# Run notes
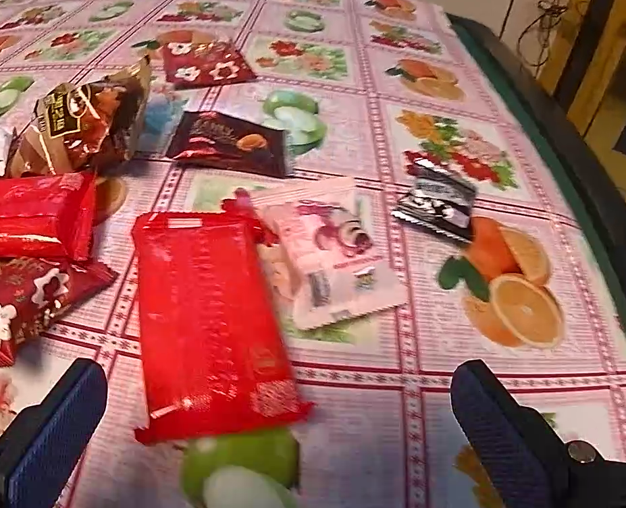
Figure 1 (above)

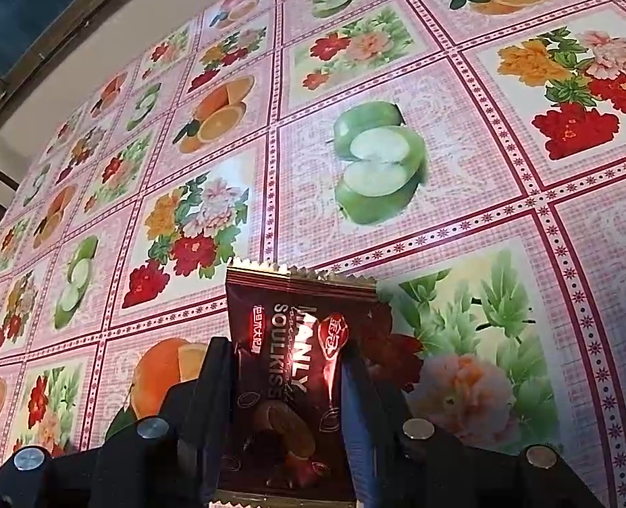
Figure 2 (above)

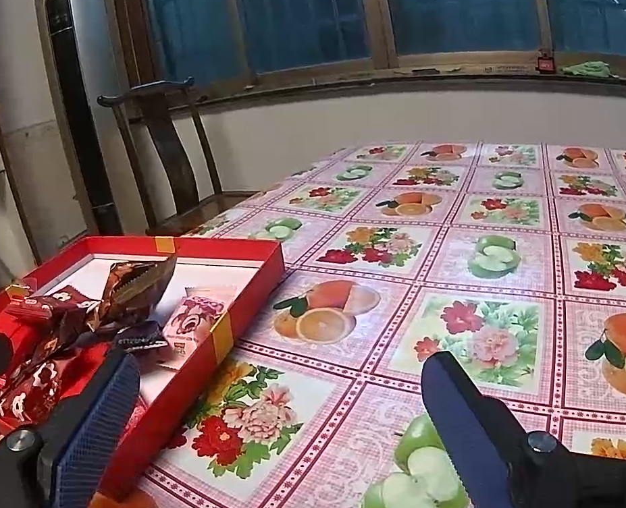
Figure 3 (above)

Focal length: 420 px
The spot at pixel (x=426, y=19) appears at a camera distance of one thousand three hundred thirty-six millimetres.
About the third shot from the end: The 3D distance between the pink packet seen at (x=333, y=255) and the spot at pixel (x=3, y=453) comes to one hundred forty millimetres.
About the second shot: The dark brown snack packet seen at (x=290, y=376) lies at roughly one hundred seven millimetres from the camera.
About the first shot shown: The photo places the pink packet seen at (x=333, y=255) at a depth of one hundred seventy-three millimetres.
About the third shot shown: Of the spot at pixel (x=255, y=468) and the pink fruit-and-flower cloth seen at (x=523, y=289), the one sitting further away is the pink fruit-and-flower cloth seen at (x=523, y=289).
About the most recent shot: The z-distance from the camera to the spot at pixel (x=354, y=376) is two hundred fifty-six millimetres.
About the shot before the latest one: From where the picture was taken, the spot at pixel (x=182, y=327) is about two hundred five millimetres away.
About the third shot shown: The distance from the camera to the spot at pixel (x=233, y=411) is two hundred thirty-seven millimetres.
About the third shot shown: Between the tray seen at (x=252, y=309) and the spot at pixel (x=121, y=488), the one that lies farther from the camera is the tray seen at (x=252, y=309).
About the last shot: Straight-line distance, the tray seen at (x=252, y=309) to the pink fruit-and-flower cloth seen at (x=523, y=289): two hundred twenty millimetres.
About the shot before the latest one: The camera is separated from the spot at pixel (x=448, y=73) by two hundred eight millimetres.
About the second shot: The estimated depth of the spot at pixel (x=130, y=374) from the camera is two hundred five millimetres.
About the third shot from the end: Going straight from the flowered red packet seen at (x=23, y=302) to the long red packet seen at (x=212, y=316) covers seventy-six millimetres.
